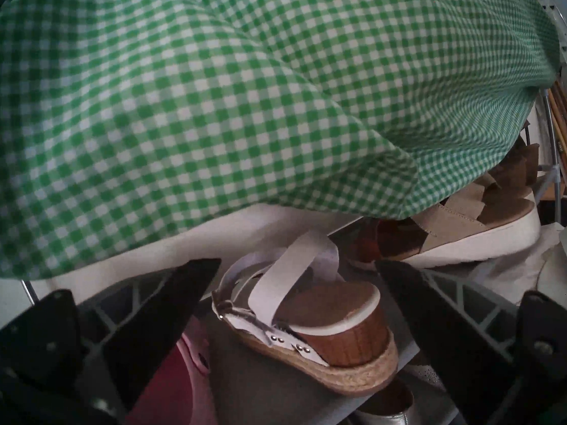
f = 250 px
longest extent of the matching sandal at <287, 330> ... 6 in
